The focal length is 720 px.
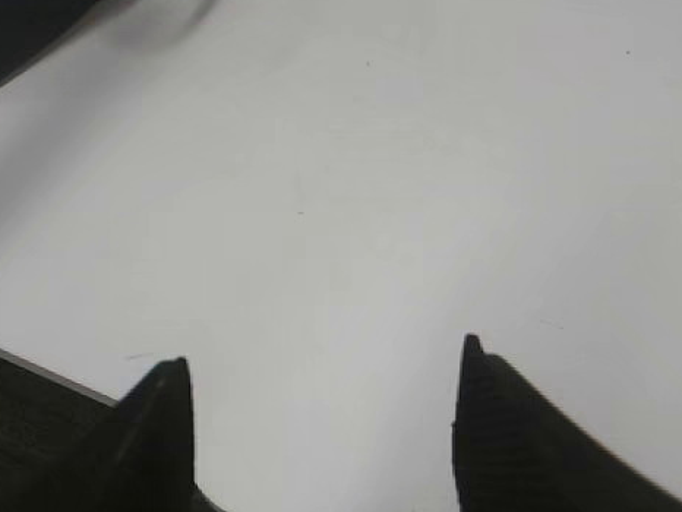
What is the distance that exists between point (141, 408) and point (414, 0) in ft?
1.645

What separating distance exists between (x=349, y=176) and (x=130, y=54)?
18.8 centimetres

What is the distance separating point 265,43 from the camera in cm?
51.5

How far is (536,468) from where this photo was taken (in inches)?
3.36

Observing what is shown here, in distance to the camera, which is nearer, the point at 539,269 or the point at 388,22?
the point at 539,269

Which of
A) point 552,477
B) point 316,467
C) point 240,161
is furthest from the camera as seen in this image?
point 240,161

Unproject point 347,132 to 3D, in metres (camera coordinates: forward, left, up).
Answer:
(0.468, -0.004, 0.081)

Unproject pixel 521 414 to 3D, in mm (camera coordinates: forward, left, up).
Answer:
(96, -24, -21)

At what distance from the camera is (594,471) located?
0.275 ft

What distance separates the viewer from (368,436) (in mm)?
353

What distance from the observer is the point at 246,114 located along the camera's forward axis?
47.5 centimetres

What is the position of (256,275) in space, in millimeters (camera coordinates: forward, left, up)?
(405, 48, -11)

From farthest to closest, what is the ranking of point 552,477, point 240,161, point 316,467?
point 240,161 > point 316,467 > point 552,477

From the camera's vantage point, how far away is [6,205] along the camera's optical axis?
0.429m

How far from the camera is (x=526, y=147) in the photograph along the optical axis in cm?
46.2

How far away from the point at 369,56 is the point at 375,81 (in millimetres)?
26

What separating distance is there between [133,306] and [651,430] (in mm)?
274

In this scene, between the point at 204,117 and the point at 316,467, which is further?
the point at 204,117

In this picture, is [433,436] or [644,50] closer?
[433,436]

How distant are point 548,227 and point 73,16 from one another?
1.158ft

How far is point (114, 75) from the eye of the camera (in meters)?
0.493

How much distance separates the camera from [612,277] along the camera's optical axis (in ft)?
1.332

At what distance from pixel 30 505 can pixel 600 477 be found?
0.206ft
